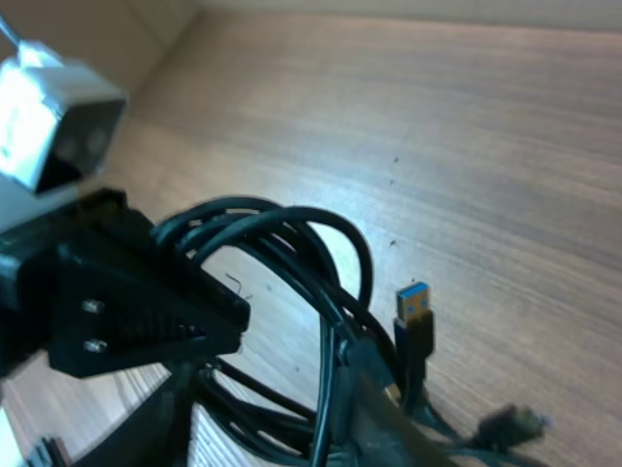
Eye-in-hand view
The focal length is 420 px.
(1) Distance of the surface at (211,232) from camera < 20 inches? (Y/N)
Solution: Y
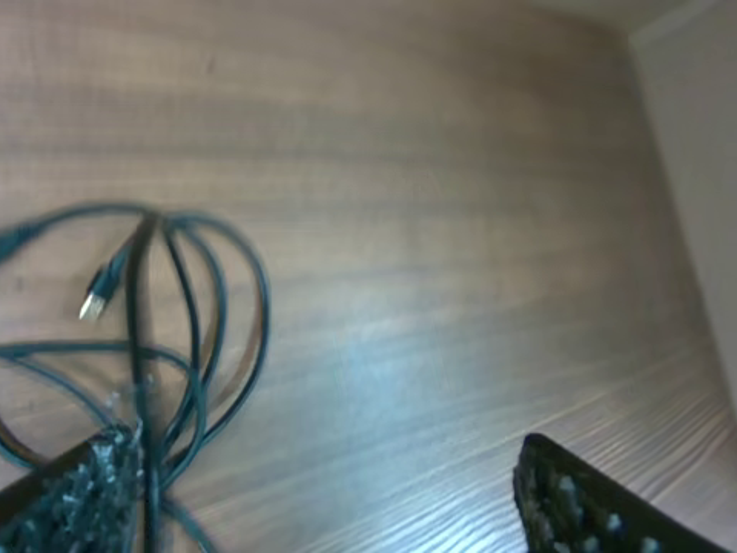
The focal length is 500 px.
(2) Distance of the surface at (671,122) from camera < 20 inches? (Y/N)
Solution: N
